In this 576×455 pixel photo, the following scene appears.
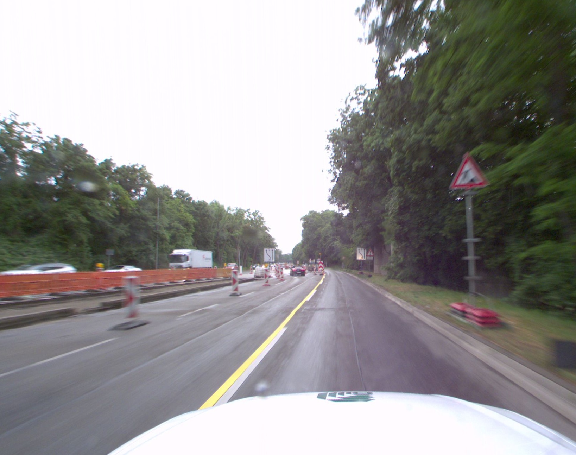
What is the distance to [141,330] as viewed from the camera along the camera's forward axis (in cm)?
854

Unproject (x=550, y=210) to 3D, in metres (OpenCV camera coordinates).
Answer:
(5.12, -0.35, 5.99)

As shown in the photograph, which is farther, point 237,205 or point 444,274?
point 237,205

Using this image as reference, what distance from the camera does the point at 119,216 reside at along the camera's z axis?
1838 inches

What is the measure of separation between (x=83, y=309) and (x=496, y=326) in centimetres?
1402

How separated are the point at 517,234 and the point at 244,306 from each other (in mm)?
10753

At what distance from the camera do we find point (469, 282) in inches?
776

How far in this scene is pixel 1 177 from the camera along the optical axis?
40.6 meters

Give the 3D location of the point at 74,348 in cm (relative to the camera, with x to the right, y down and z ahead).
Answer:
(-389, 226, 685)

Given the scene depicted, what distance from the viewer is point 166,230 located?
5834 centimetres

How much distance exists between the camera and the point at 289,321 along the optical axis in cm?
892

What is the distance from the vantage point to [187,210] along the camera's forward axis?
66365mm

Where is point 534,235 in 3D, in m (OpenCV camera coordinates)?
(9.29, 0.27, 11.62)

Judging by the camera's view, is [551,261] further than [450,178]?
Yes

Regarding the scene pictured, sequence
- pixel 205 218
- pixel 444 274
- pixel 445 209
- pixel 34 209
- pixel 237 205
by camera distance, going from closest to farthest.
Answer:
pixel 445 209 < pixel 444 274 < pixel 34 209 < pixel 205 218 < pixel 237 205

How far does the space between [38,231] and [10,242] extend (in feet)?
29.5

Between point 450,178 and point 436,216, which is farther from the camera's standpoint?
point 436,216

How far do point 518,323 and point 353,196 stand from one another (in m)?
27.3

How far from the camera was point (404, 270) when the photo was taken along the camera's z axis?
72.6 feet

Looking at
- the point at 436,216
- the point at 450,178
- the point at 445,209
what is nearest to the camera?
the point at 450,178

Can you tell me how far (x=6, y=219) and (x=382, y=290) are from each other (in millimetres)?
34835

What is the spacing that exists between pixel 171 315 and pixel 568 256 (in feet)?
35.7

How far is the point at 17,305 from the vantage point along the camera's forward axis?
1512 centimetres
